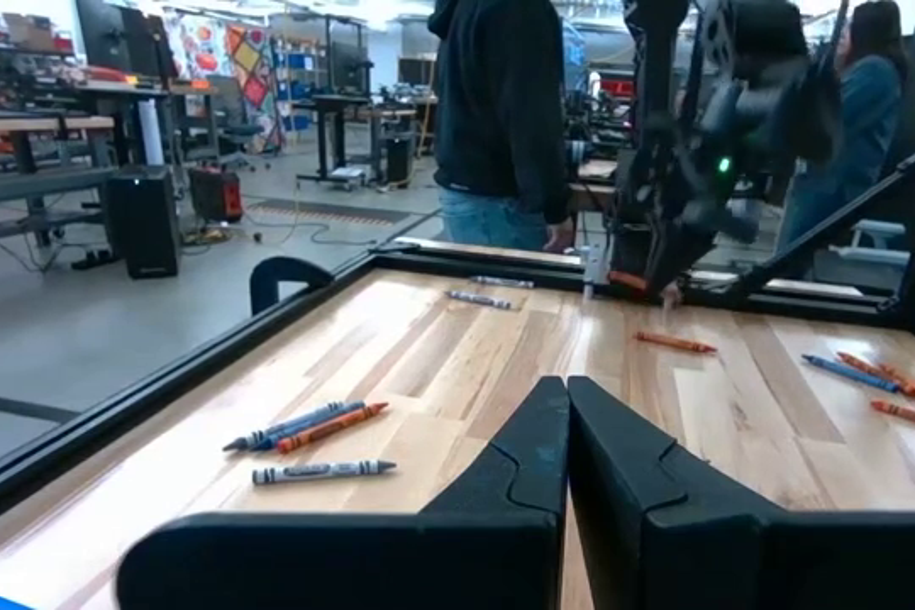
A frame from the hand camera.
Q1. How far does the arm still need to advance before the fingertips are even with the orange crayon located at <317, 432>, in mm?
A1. 256

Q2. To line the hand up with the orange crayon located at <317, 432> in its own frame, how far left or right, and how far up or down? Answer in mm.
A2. 162 left; 171 down

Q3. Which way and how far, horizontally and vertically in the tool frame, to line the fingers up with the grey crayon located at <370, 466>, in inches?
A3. 4.5 left; 6.9 down

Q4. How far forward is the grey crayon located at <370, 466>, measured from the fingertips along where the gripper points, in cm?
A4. 22.0

